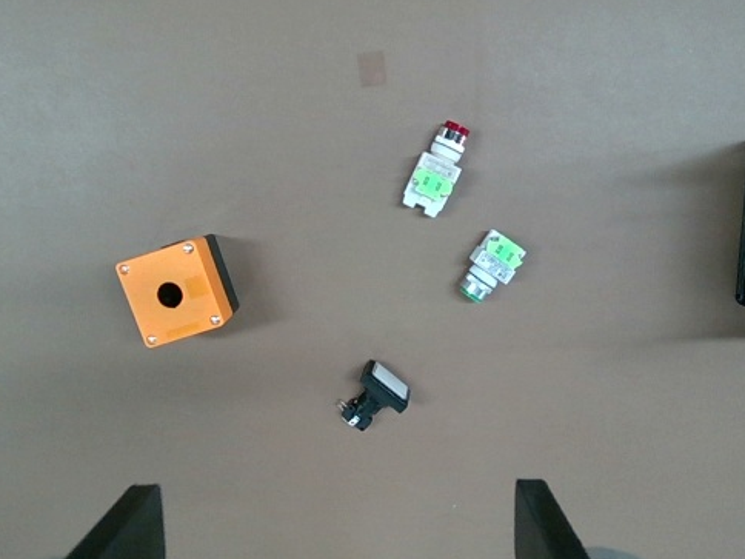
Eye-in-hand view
Going by the hand-eye camera, the hand must shift toward the orange box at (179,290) up.
Measured left/right from the fingertips, the orange box sits 6 inches to the left.
